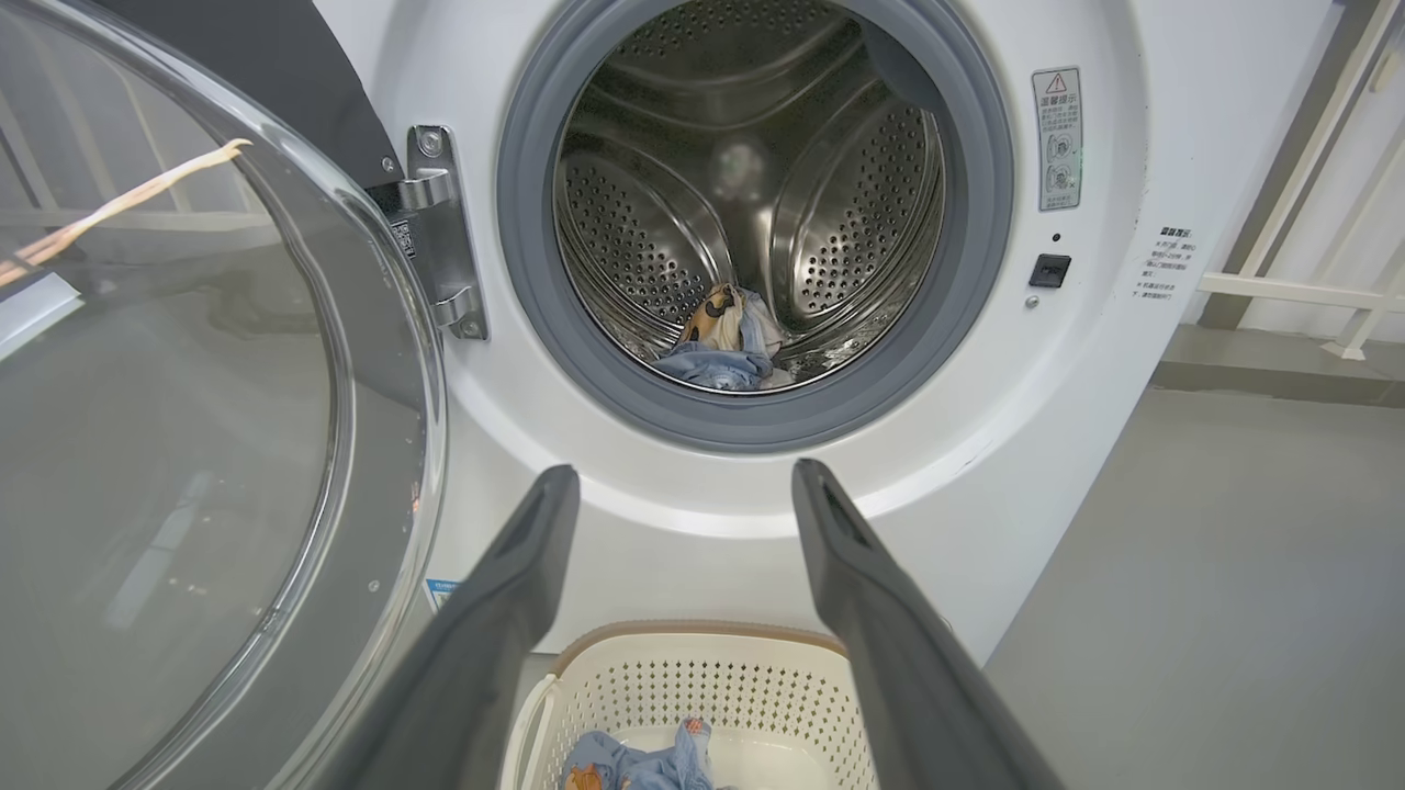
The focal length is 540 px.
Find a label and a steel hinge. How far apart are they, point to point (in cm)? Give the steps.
Label: at (1056, 83), depth ≈ 27.2 cm
Steel hinge: at (422, 201), depth ≈ 29.0 cm
Gap across the image ≈ 34.2 cm
Depth gap = 29.0 - 27.2 = 1.8 cm
Distance = √(gap across the image² + depth gap²) = √(34.2² + 1.8²) = 34.2 cm
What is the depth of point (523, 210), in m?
0.32
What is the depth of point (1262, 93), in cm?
25.6
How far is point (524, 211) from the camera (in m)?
0.32
